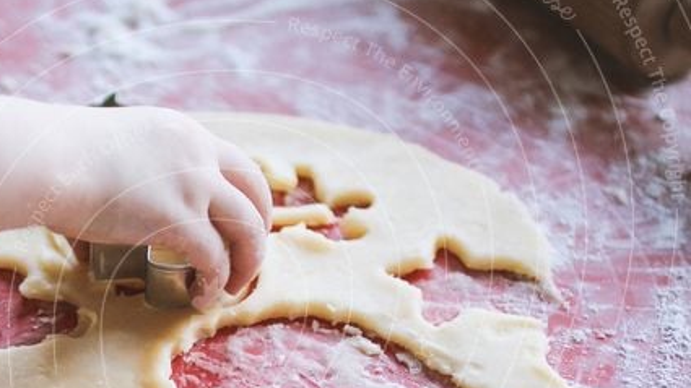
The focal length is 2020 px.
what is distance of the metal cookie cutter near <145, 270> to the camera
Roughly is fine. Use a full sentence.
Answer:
The z-distance from the camera to the metal cookie cutter near <145, 270> is 74 cm.
